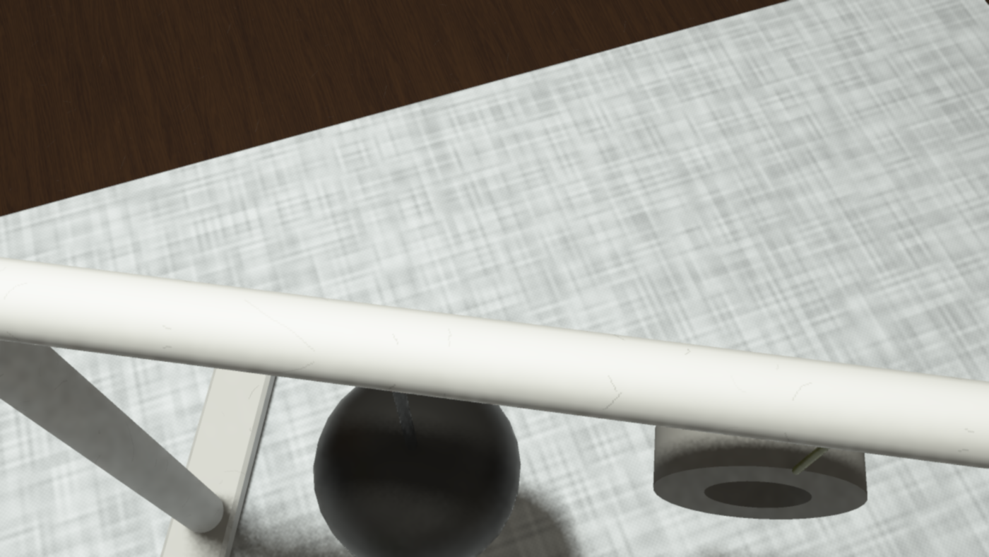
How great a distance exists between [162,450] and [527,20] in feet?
4.571

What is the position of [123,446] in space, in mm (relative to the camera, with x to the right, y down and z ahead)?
(-130, 59, 319)

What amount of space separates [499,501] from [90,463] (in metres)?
0.264

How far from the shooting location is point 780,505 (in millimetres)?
292

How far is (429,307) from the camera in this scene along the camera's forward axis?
0.500 m

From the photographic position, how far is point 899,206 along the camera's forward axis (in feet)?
1.746

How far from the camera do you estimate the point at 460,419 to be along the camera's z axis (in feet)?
0.951

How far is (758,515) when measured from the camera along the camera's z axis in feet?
0.998

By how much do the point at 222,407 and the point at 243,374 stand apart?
0.064 ft

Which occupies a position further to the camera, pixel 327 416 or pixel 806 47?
pixel 806 47

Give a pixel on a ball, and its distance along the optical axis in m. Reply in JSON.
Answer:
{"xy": [419, 484], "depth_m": 0.279}

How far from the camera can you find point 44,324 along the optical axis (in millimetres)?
206

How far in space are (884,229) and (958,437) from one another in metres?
0.358

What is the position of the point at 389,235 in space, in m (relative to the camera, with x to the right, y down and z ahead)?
(-0.060, -0.024, 0.519)

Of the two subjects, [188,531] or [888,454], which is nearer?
[888,454]

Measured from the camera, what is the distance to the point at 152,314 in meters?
0.204

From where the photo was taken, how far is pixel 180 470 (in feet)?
1.233

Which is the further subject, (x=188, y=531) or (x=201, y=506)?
(x=188, y=531)
